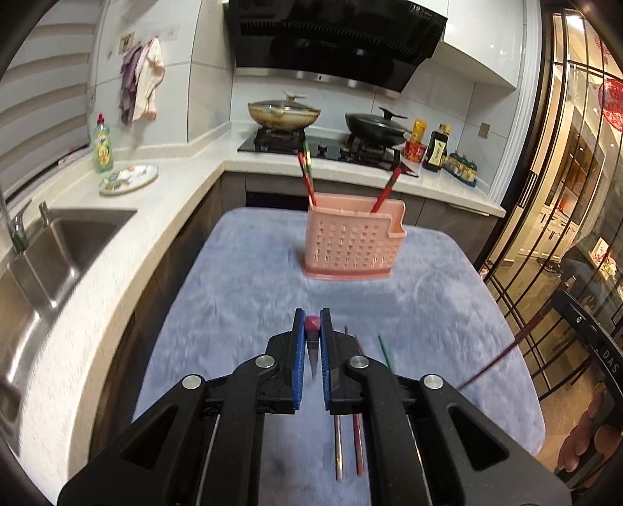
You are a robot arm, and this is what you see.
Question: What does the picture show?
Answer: A kitchen where a black gripper reaches over a blue-covered table with a pink perforated basket and several sticks, with a sink and stove on the counter around it.

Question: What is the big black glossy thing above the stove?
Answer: It is a range hood.

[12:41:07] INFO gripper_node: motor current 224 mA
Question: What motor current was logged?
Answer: 224 mA

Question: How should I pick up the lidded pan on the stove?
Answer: By its handles, in case it's hot.

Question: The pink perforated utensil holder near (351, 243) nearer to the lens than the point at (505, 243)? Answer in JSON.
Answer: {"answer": true}

